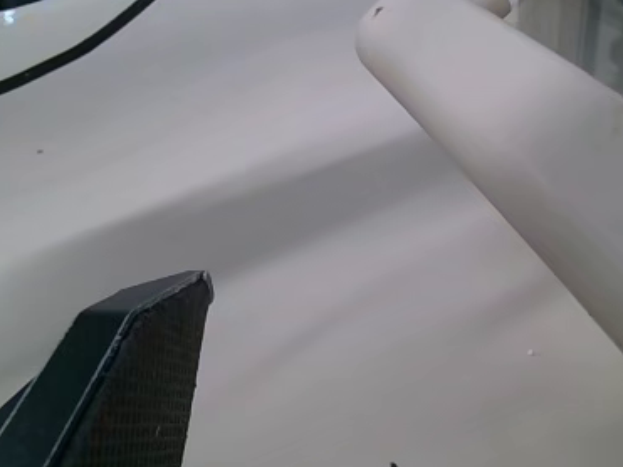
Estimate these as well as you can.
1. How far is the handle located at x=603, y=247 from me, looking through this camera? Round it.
8 centimeters
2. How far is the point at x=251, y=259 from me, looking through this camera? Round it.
32 centimeters
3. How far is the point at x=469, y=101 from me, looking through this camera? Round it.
11 centimeters
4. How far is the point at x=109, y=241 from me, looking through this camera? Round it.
35 centimeters
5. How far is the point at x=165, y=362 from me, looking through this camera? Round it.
8 centimeters
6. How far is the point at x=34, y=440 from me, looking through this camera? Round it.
6 centimeters
